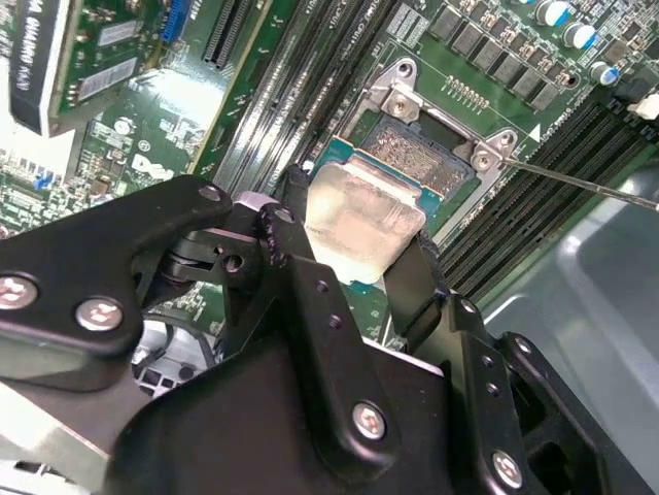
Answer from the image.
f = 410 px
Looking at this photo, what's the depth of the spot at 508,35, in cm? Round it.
16 centimeters
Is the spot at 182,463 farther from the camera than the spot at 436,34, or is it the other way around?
The spot at 436,34
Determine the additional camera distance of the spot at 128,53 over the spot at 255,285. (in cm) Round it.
2 centimeters
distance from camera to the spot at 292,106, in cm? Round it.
17 centimeters
